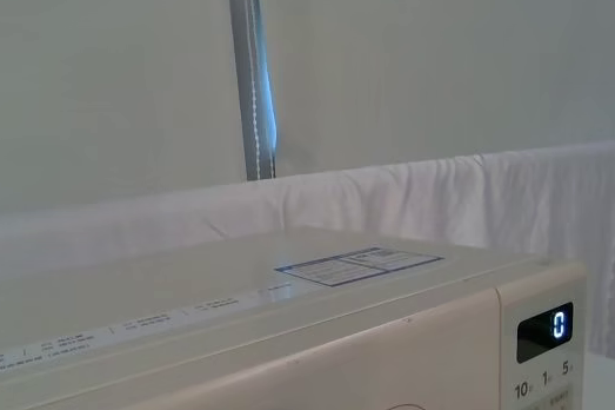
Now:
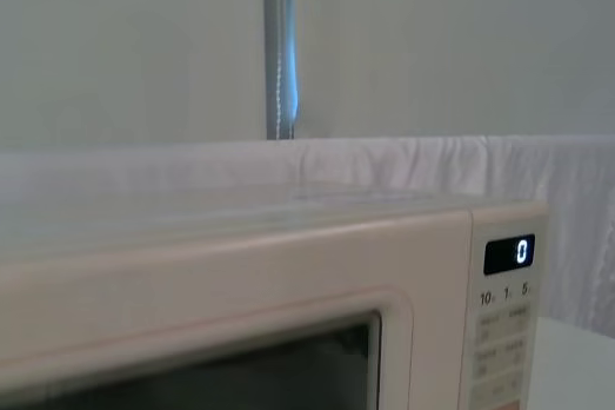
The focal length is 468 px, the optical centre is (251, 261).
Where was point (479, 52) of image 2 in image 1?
[462, 64]
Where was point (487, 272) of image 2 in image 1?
[521, 359]
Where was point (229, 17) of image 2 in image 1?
[197, 48]
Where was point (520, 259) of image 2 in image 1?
[557, 335]
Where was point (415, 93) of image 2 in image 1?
[400, 112]
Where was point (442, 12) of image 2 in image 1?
[421, 26]
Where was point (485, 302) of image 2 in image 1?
[521, 394]
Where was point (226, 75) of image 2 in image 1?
[198, 110]
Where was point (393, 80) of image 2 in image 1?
[376, 100]
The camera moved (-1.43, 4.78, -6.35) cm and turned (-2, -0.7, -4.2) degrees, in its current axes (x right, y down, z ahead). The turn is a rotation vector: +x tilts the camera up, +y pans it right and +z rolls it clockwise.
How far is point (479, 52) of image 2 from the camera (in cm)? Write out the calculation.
Same point in image 1: (462, 64)
Lens distortion: small
Without the rotation = (462, 64) rotated by (2, 0.7, 4.2) degrees = (487, 60)
Shift in x = 487 - 479 = 8 px, too small to triangulate
Depth ≈ 104.5 cm
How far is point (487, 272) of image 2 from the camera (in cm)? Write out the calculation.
Same point in image 1: (521, 359)
Lens distortion: small
Without the rotation = (521, 359) rotated by (2, 0.7, 4.2) degrees = (519, 362)
Shift in y = 362 - 272 = 90 px
Pixels from centre = 362 - 261 = 101 px
Depth = (focal length * move down - pixels from centre * move ahead) / shift = (468 * 4.78 - 101 * (-6.35)) / 90 = (2237.04 - (-641.35)) / 90 = 2878.39 / 90 = 32.0 cm
